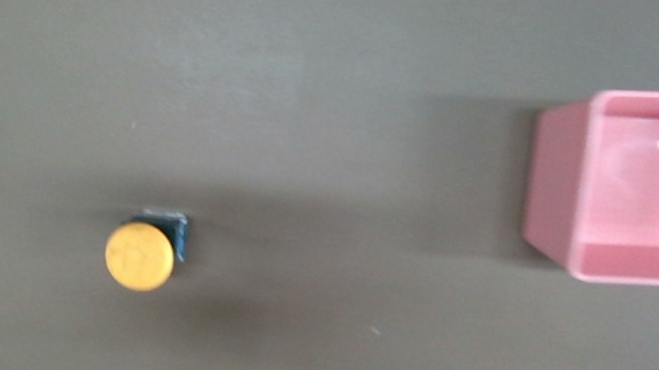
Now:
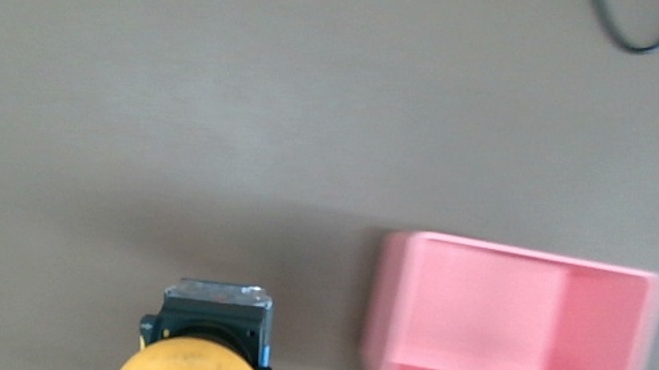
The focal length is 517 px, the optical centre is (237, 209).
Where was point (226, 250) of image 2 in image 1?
[380, 154]
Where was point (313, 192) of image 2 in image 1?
[461, 83]
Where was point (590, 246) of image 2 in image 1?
out of view
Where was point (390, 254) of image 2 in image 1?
[550, 132]
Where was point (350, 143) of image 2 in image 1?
[494, 27]
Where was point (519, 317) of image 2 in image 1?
out of view
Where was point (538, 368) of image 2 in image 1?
out of view
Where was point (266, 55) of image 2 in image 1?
out of view
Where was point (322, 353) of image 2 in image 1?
[485, 243]
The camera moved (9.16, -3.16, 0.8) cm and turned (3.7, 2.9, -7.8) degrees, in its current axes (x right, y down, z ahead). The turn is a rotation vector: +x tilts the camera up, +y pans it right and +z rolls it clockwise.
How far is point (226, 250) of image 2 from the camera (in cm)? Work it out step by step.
Same point in image 1: (380, 154)
Lens distortion: small
With the camera's turn undone = (380, 154) rotated by (-3.7, -2.9, 7.8) degrees = (356, 206)
Shift in x = 356 - 226 = 130 px
Pixels from centre = 356 - 237 = 119 px
Depth = (focal length * move right - pixels from centre * move ahead) / shift = (517 * 9.16 - 119 * 0.8) / 130 = (4735.72 - 95.2) / 130 = 4640.52 / 130 = 35.7 cm
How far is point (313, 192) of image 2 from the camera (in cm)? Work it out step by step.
Same point in image 1: (461, 83)
Lens distortion: small
With the camera's turn undone = (461, 83) rotated by (-3.7, -2.9, 7.8) degrees = (440, 149)
Shift in x = 440 - 313 = 127 px
Pixels from centre = 440 - 237 = 203 px
Depth = (focal length * move right - pixels from centre * move ahead) / shift = (517 * 9.16 - 203 * 0.8) / 127 = (4735.72 - 162.4) / 127 = 4573.32 / 127 = 36.0 cm
